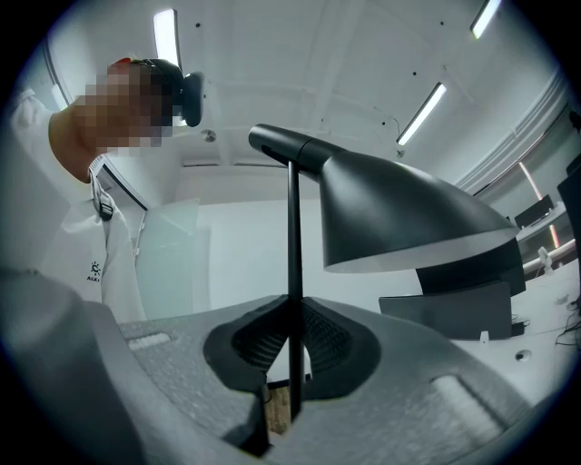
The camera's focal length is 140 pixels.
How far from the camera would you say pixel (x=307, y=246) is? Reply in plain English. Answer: Looks like 1.74 m.
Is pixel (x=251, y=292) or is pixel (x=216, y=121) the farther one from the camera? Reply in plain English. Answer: Pixel (x=216, y=121) is further away.
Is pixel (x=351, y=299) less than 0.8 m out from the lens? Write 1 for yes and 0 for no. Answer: 0
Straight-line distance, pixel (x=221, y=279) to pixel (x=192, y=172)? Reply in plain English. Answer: Best guess: 2.27 m.
